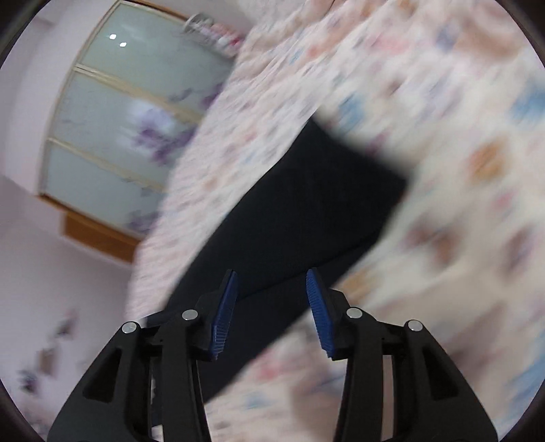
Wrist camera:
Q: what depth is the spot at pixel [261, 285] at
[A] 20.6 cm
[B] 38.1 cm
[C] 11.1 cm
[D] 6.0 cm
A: A
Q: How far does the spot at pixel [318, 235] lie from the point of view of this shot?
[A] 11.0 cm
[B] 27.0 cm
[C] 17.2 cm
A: C
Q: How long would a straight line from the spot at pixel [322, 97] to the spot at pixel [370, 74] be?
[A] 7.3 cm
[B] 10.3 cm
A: A
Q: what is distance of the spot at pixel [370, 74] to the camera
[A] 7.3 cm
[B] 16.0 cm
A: B
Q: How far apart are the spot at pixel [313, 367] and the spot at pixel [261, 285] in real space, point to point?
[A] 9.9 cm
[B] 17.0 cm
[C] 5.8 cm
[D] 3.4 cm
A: A
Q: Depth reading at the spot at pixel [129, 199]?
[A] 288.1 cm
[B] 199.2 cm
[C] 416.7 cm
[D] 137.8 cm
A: B
